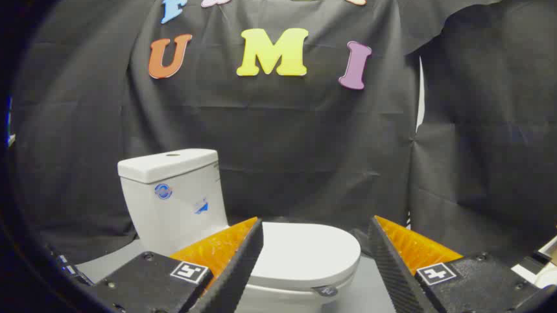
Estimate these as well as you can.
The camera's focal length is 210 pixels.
<question>Depth to the spot at (448, 115), please. Report lengths in cm. Tell me briefly.</question>
<answer>Close to 66.2 cm.</answer>
<question>The spot at (338, 95) is how far from the camera, in cm? Tell me briefly.</question>
<answer>It's roughly 105.8 cm from the lens.</answer>
<question>Where along the depth axis is the spot at (262, 125), counting from the camera, in cm? Tell me briefly.</question>
<answer>It's about 115.5 cm away.</answer>
<question>depth from camera for the spot at (170, 19)
Report lengths in cm. Tell me briefly.</question>
<answer>It's about 97.5 cm away.</answer>
